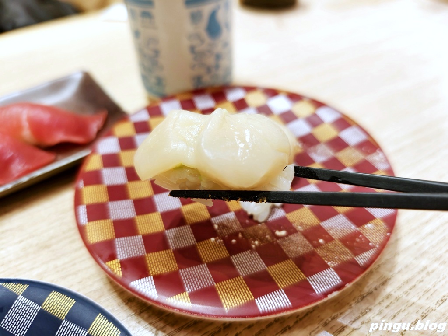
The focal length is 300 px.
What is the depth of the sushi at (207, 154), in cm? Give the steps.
Edge pixels: (137, 149), (298, 149)
Physical span ≈ 6.7 cm
Span in the image = 298 − 137 = 161 px
Depth = focal length × physical span ÷ span in the image = 300 × 6.7 ÷ 161 = 12.5 cm
